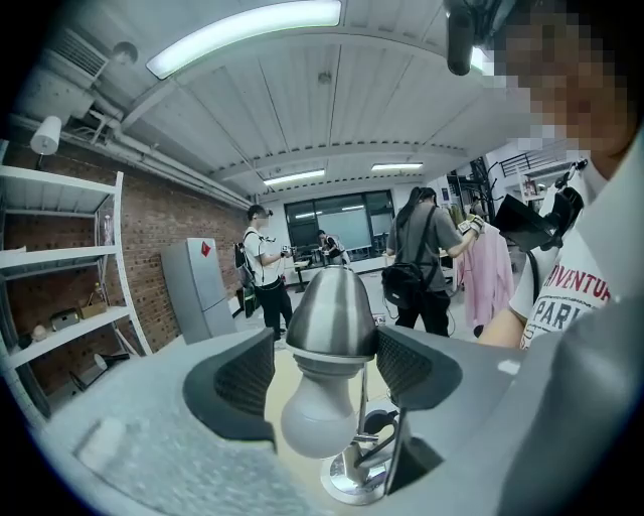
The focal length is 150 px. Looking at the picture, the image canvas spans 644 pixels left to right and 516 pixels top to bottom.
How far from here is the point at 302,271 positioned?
398.6 centimetres

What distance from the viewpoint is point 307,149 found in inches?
83.21

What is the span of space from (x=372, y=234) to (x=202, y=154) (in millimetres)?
4107

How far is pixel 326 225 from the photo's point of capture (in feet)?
13.24

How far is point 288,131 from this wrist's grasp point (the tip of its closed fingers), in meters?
2.32

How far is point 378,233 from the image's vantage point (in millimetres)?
4118

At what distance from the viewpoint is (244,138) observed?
155.7 cm

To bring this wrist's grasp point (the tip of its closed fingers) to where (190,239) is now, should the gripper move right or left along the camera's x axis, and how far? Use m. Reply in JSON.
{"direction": "left", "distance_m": 1.349}

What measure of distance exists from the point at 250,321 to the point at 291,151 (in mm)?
2860

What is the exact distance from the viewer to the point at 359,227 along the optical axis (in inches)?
160.69

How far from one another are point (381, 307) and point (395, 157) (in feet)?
9.83

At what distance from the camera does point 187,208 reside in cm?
174.7

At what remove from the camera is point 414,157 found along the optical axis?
2.60 meters

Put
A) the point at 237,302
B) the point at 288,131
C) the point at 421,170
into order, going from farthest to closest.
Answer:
1. the point at 421,170
2. the point at 237,302
3. the point at 288,131

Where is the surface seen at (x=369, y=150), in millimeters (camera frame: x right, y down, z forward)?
(800, -1752, 2128)

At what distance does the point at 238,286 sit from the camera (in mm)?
2919

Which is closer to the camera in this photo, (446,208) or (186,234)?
(186,234)

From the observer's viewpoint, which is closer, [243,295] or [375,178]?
[243,295]

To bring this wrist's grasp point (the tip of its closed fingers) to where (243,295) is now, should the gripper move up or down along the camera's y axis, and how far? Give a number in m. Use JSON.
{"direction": "down", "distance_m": 0.722}

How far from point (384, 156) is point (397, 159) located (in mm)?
402

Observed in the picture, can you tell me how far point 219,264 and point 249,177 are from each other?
1777 millimetres

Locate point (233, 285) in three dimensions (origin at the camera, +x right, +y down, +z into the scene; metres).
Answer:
(-1.749, 0.579, 2.759)

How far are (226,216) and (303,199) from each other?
191.9cm

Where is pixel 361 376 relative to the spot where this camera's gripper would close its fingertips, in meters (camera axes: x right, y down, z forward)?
(0.123, 0.334, 0.296)

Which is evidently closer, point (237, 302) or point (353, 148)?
point (353, 148)

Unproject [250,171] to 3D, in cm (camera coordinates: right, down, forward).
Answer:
(-117.2, -140.3, 216.5)

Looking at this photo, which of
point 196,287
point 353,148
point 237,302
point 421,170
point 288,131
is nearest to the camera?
point 196,287
